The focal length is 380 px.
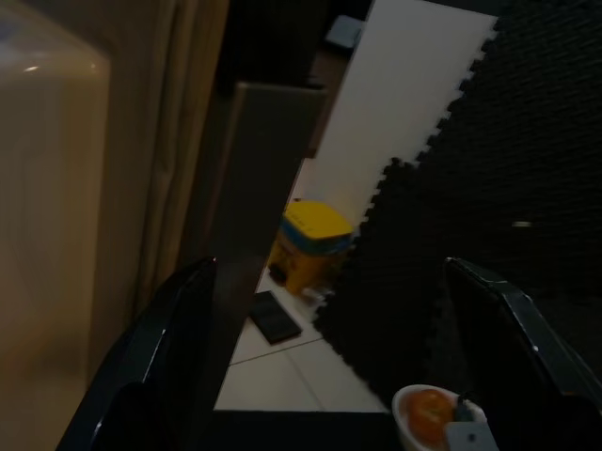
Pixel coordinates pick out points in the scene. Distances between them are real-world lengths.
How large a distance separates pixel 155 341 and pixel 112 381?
0.010 metres

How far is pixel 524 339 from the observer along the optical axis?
0.237 feet

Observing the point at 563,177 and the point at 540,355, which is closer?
the point at 540,355

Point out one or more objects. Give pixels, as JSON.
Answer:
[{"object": "bowl", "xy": [436, 413]}, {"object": "yellow tub", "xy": [314, 246]}]

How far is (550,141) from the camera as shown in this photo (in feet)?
2.787

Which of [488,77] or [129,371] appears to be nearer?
[129,371]

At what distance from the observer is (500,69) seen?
901 mm

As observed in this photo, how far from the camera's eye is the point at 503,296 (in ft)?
0.267

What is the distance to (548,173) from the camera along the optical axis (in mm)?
851

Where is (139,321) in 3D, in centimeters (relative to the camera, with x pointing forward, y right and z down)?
(7.9, -3.5, 2.1)

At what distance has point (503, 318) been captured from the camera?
0.260 feet

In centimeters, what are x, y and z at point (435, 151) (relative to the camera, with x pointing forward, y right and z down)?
(99.3, 35.0, -19.5)

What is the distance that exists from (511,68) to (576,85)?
5.57 inches

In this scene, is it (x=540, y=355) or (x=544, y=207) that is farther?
(x=544, y=207)

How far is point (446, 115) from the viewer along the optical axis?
3.221 feet

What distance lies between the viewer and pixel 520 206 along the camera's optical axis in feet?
2.881

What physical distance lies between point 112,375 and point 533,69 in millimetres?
1049
